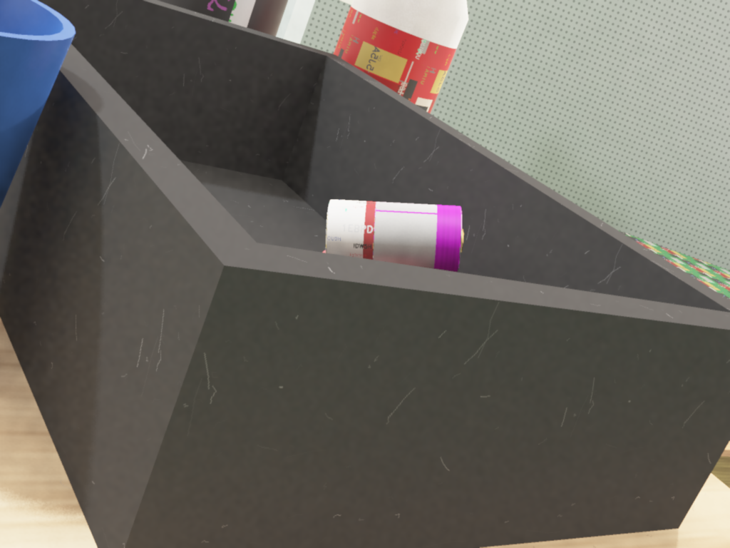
camera to the battery located at (396, 232) distance pls

13.6 inches

camera to the surface at (354, 1) distance pls

20.2 inches

camera to the surface at (195, 140) distance pls

18.9 inches

camera to the surface at (279, 275) distance pls

7.1 inches

camera to the surface at (77, 423) distance pls

8.7 inches

camera to the surface at (372, 493) distance pls

8.8 inches

